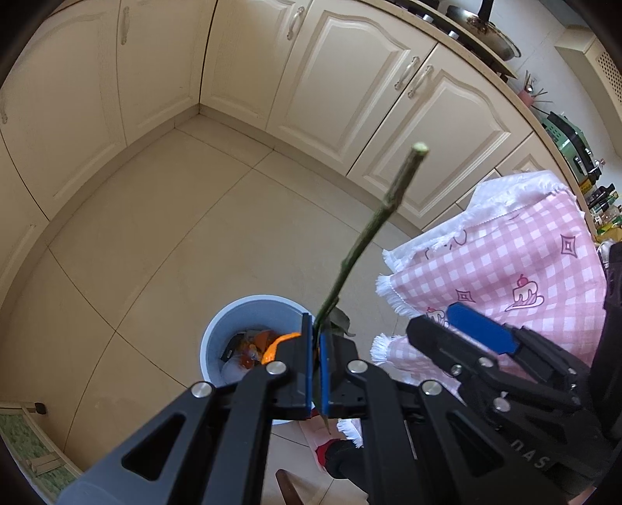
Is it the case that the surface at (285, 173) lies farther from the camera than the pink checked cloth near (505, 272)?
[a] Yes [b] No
a

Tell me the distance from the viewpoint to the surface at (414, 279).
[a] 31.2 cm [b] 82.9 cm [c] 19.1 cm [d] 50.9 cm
a

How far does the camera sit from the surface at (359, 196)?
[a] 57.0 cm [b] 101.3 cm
b

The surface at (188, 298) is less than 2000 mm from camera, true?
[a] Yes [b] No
a

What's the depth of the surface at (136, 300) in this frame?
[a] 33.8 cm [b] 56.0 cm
b

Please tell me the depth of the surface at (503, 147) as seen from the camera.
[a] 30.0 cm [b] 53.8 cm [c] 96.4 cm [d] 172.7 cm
b

